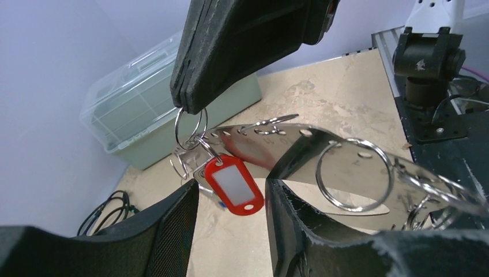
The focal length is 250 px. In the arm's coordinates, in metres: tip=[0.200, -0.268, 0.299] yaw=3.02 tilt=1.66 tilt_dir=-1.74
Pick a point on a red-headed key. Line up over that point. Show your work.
Red-headed key: at (229, 179)
Where the gripper would land: below the image
Gap right in the image ≈ 0.004 m
Gap up in the image ≈ -0.010 m (as if seen from straight overhead; perspective puts the point's pixel above the landing spot)
Image right, in the arm's axes = (cos(yaw), sin(yaw)) = (cos(3.02), sin(3.02)) = (-0.993, 0.121)
Image up, in the arm's axes = (-sin(yaw), cos(yaw)) = (-0.121, -0.993)
Move = gap right * image right + gap up * image up = 0.004 * (-0.993, 0.121) + (-0.010) * (-0.121, -0.993) = (-0.003, 0.010) m
Target = tip + move = (0.200, -0.268) + (-0.003, 0.010) = (0.197, -0.258) m
Length of the move = sqrt((-0.003)^2 + 0.010^2) = 0.010 m
Lined up before the move (within 0.02 m)? 0.010 < 0.02, so yes
